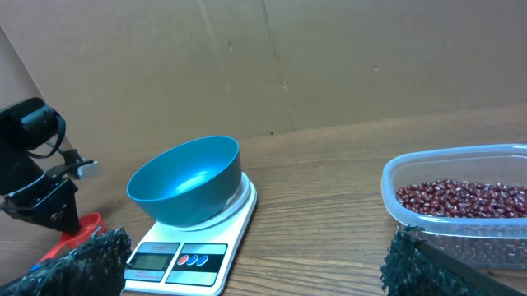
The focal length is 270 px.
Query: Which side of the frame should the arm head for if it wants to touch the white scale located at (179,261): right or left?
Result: Left.
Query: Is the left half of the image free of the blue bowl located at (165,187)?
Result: No.
